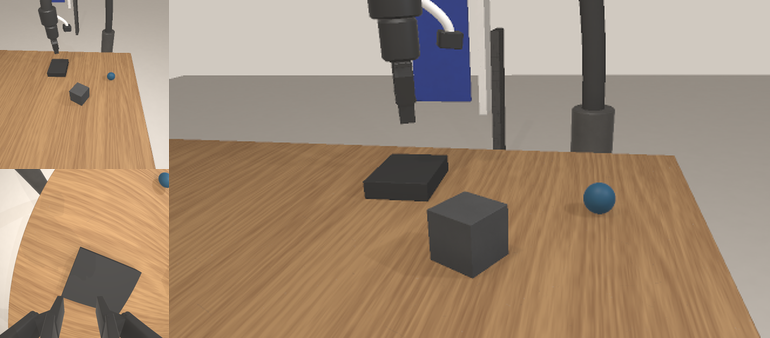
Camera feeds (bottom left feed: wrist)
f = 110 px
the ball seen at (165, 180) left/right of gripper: right
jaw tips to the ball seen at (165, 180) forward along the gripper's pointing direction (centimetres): 6.1
